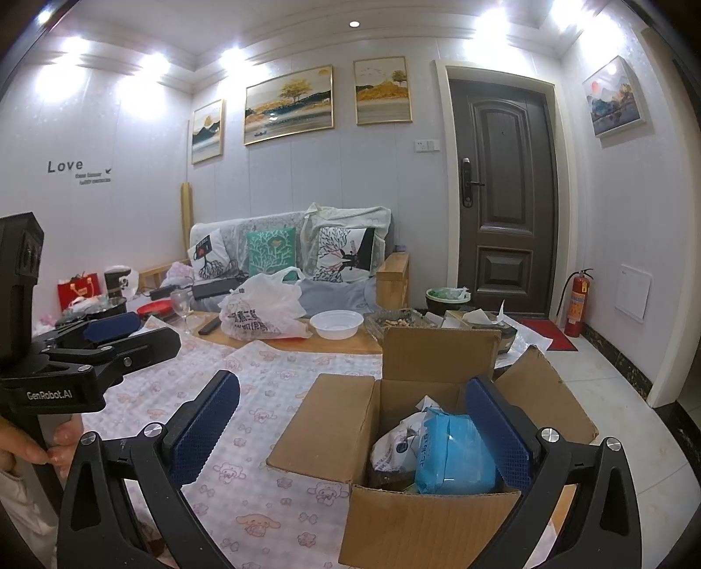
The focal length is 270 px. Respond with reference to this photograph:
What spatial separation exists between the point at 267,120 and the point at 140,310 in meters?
1.771

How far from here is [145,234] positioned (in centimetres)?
171.3

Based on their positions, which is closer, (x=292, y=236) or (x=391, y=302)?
(x=391, y=302)

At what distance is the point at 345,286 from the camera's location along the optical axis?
156.8 centimetres

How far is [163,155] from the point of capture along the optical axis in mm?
1726

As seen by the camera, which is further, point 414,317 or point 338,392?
point 414,317

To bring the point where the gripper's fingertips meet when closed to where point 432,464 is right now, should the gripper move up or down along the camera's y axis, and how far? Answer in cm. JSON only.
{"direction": "down", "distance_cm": 8.9}

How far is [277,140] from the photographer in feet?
5.914

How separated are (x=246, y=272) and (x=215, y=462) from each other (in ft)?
5.807

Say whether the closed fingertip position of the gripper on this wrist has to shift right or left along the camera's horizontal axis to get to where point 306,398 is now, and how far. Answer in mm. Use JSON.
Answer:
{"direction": "left", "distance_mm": 46}

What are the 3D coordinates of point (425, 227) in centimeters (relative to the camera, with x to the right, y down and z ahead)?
(52.1, -48.4, 175.0)

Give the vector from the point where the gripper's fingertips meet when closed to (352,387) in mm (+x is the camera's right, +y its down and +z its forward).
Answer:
(2, 62, 159)

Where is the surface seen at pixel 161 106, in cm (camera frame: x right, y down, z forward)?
(-169.3, -172.8, 149.5)

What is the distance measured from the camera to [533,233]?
173.4cm

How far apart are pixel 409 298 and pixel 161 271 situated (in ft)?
6.537

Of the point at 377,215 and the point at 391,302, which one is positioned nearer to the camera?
the point at 391,302

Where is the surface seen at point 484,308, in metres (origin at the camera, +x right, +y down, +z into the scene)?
(1.099, 0.079, 2.004)

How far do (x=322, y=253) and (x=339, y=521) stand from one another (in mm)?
1629

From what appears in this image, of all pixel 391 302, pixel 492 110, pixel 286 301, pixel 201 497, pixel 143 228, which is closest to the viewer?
pixel 201 497

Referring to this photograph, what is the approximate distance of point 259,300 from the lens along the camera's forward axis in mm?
608

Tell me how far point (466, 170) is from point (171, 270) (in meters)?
2.393

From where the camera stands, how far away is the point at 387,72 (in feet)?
4.704

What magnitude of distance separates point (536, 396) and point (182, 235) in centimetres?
272.1

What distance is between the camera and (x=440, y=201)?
1677 mm

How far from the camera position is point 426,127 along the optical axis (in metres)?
1.537

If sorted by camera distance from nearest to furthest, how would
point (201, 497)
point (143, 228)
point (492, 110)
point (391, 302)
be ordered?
point (201, 497) → point (391, 302) → point (492, 110) → point (143, 228)

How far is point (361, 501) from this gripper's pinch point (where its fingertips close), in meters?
0.110
